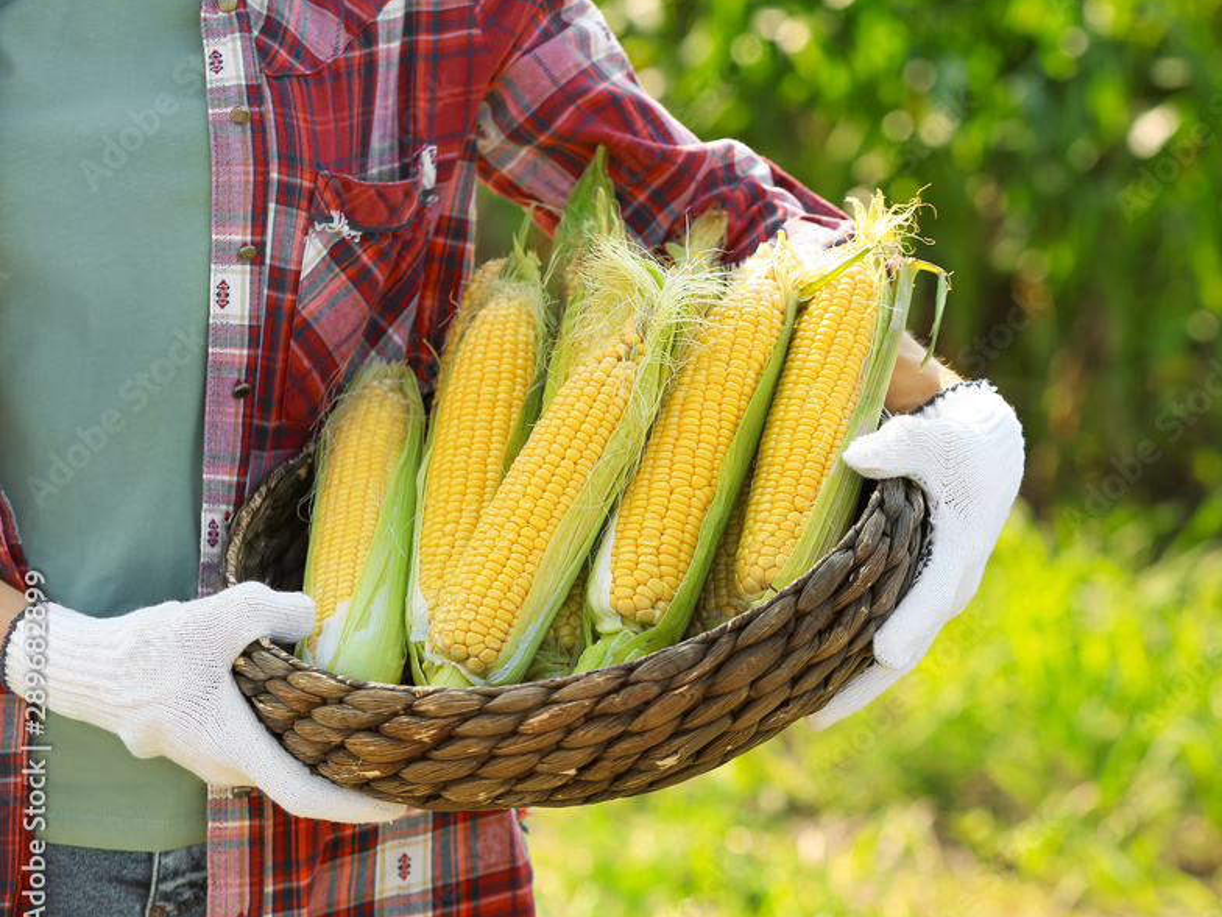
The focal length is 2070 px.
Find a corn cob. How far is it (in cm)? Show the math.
Pixel: (561, 468)
Edge pixels: (462, 680), (658, 269)
Apparent span = √((658 − 462)² + (680 − 269)²) = 455 px
Actual span ≈ 21.3 cm
Distance = focal length × actual span ÷ apparent span = 2070 × 21.3 ÷ 455 = 96.9 cm
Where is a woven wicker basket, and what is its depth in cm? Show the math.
Pixel: (579, 708)
Edge pixels: (254, 708), (865, 652)
Apparent span = √((865 − 254)² + (708 − 652)²) = 614 px
Actual span ≈ 25.7 cm
Distance = focal length × actual span ÷ apparent span = 2070 × 25.7 ÷ 614 = 86.6 cm
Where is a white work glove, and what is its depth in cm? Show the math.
Pixel: (956, 512)
Edge pixels: (825, 727), (984, 381)
Apparent span = √((984 − 825)² + (727 − 381)²) = 381 px
Actual span ≈ 17.5 cm
Distance = focal length × actual span ÷ apparent span = 2070 × 17.5 ÷ 381 = 95.1 cm
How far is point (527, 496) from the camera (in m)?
0.957
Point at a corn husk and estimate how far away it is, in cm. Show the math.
Pixel: (582, 521)
Edge pixels: (491, 683), (653, 262)
Apparent span = √((653 − 491)² + (683 − 262)²) = 451 px
Actual span ≈ 21.9 cm
Distance = focal length × actual span ÷ apparent span = 2070 × 21.9 ÷ 451 = 100.5 cm
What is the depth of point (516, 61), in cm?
103.4
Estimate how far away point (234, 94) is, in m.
0.964
